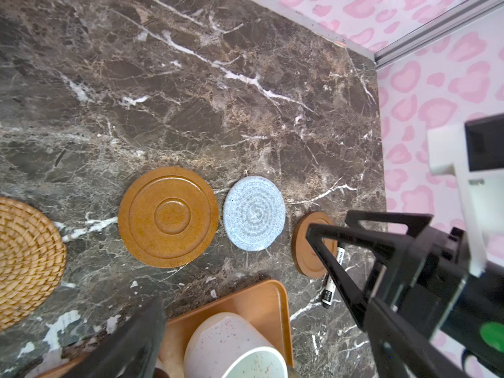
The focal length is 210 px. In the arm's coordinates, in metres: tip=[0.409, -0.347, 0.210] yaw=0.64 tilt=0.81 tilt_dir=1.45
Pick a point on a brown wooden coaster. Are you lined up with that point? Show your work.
Brown wooden coaster: at (169, 209)
Where the gripper would land if lowered vertically: (169, 247)
Offset right in the image ≈ -0.001 m
Offset up in the image ≈ 0.042 m
Image right, in the arm's axes = (cos(yaw), sin(yaw)) = (cos(0.64), sin(0.64)) = (0.802, 0.597)
Image up, in the arm's axes = (-sin(yaw), cos(yaw)) = (-0.597, 0.802)
Move = offset right · image right + offset up · image up = -0.001 · (0.802, 0.597) + 0.042 · (-0.597, 0.802) = (-0.026, 0.033) m
Target = tip + move = (0.409, -0.347) + (-0.026, 0.033) = (0.383, -0.314) m
Length of the move = √((-0.026)² + 0.033²) = 0.042 m
Lined up (within 0.02 m)? 0.042 ≥ 0.02, so no
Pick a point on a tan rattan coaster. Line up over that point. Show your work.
Tan rattan coaster: at (16, 246)
Where the gripper would land if lowered vertically: (169, 247)
Offset right in the image ≈ -0.121 m
Offset up in the image ≈ 0.013 m
Image right, in the arm's axes = (cos(yaw), sin(yaw)) = (cos(0.64), sin(0.64)) = (0.802, 0.597)
Image up, in the arm's axes = (-sin(yaw), cos(yaw)) = (-0.597, 0.802)
Move = offset right · image right + offset up · image up = -0.121 · (0.802, 0.597) + 0.013 · (-0.597, 0.802) = (-0.105, -0.062) m
Target = tip + move = (0.409, -0.347) + (-0.105, -0.062) = (0.304, -0.409) m
Length of the move = √((-0.105)² + (-0.062)²) = 0.122 m
Already lined up (within 0.02 m)? 0.122 ≥ 0.02, so no
